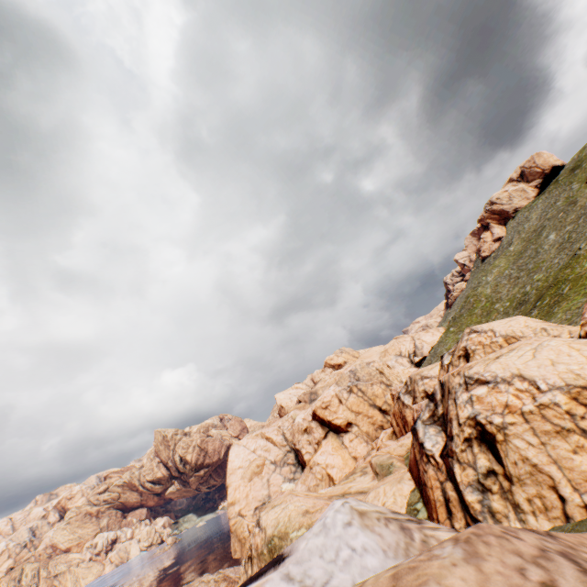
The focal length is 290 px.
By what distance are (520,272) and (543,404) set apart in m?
66.9

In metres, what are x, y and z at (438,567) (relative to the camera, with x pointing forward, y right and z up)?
(3.08, 1.53, -2.87)

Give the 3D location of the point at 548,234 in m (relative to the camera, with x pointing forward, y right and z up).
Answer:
(65.19, 56.73, 13.14)

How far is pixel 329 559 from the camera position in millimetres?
5621

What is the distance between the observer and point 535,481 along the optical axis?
1175cm

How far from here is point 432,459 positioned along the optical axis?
53.7ft

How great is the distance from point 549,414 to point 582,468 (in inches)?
74.8

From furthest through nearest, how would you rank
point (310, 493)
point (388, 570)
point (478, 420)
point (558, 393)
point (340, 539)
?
point (310, 493)
point (478, 420)
point (558, 393)
point (340, 539)
point (388, 570)

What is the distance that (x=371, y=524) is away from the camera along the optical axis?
6.43 metres

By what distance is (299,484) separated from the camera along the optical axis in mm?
56500

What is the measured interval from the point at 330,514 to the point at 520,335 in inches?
1030

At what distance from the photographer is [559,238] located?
59.3m

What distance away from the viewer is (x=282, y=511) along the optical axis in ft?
91.7

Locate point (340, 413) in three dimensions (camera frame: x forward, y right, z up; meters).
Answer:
(63.41, 10.20, -25.86)

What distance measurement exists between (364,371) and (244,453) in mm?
35864

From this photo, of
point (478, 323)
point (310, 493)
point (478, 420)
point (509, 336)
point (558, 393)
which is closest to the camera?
point (558, 393)

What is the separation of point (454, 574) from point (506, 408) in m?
13.4

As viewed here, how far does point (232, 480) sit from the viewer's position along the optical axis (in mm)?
67688

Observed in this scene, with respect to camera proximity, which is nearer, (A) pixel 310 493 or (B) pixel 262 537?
(B) pixel 262 537

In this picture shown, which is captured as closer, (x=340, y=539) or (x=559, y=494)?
(x=340, y=539)

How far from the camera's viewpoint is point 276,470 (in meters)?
68.4

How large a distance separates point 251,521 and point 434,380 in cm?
4905
